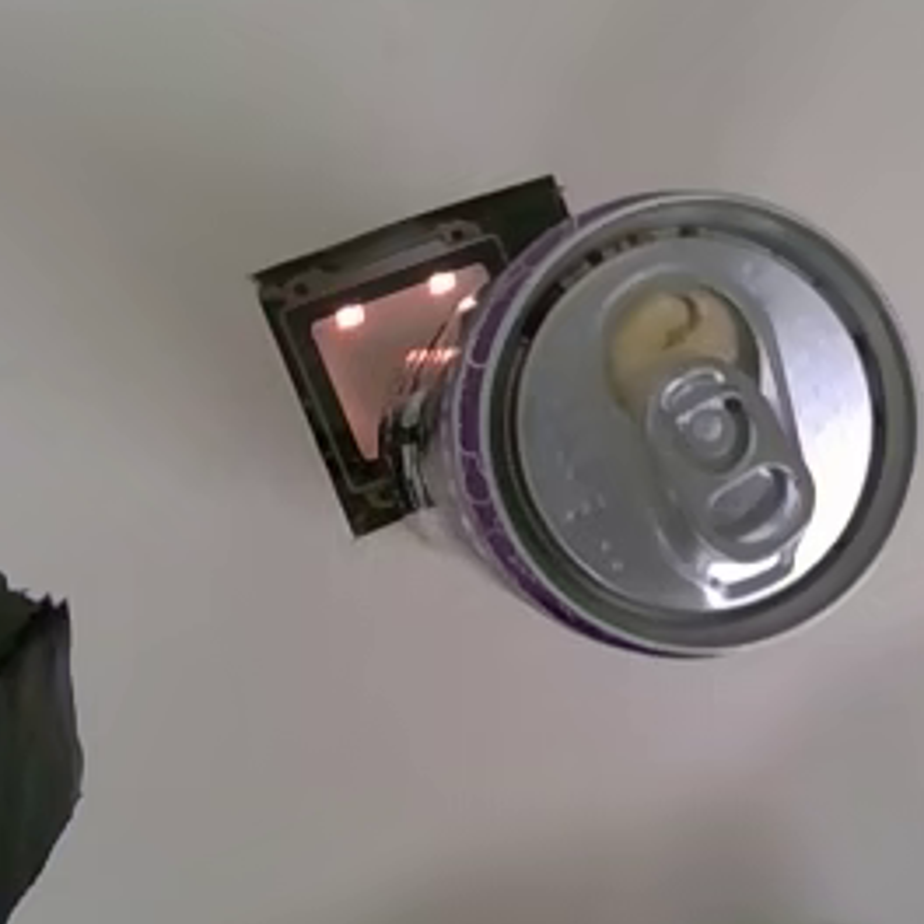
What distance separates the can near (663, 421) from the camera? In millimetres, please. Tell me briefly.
159mm.

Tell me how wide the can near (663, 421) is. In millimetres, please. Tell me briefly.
About 56mm.

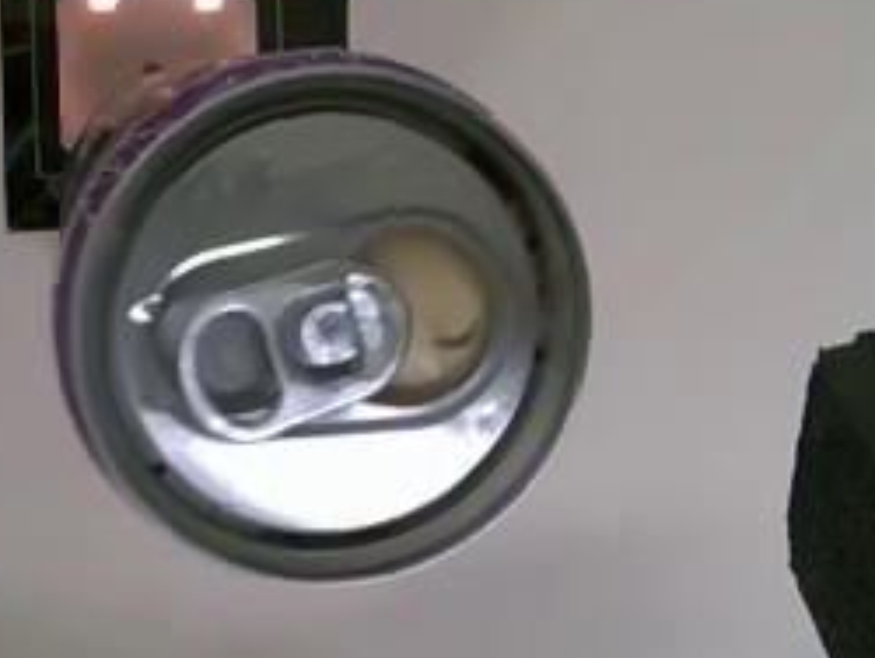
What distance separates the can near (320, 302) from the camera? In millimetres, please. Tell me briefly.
138mm.

